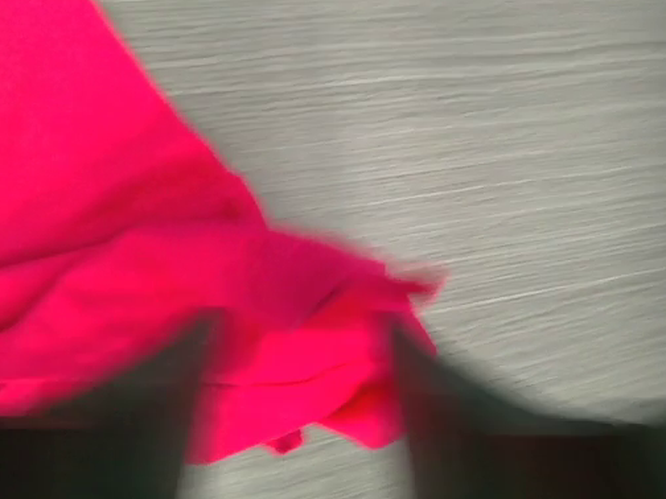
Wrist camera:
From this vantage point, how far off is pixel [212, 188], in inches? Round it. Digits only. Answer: 10
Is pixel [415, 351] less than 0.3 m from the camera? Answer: Yes.
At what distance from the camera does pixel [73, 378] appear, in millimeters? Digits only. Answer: 208
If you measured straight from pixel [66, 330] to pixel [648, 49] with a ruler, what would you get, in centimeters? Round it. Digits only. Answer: 37
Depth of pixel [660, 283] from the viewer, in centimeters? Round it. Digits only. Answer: 36
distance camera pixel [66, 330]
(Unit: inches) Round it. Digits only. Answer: 8
